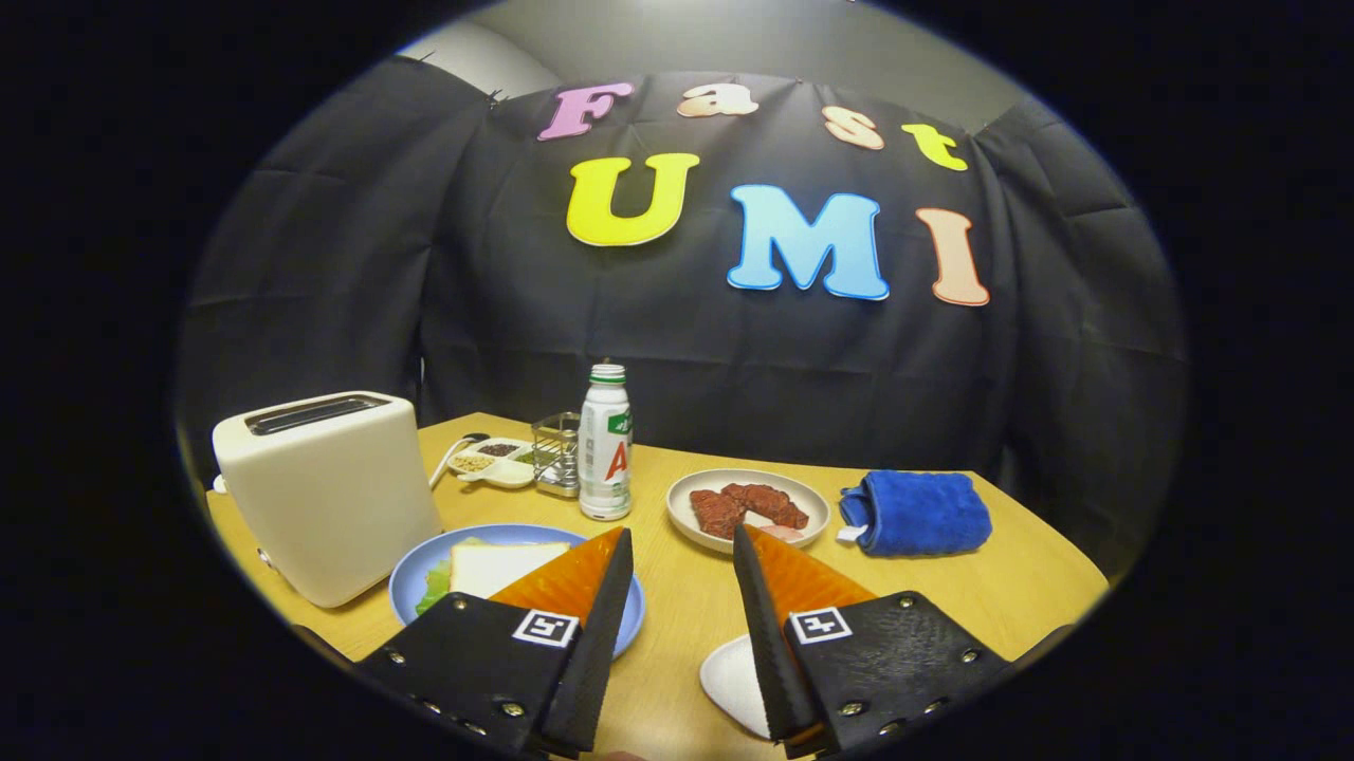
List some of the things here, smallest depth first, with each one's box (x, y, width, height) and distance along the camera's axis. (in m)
white bread slice: [450, 542, 120, 56], 0.179 m
blue towel: [840, 470, 151, 87], 0.321 m
white bottle: [579, 364, 54, 156], 0.372 m
red meat piece: [690, 489, 56, 51], 0.396 m
white bowl: [666, 468, 164, 87], 0.434 m
metal wire rack: [531, 412, 50, 86], 0.442 m
red meat piece: [721, 484, 87, 46], 0.446 m
white dish: [447, 438, 87, 50], 0.454 m
colorful foam letter: [916, 208, 74, 99], 0.599 m
colorful foam letter: [727, 185, 162, 115], 0.628 m
colorful foam letter: [566, 153, 134, 93], 0.694 m

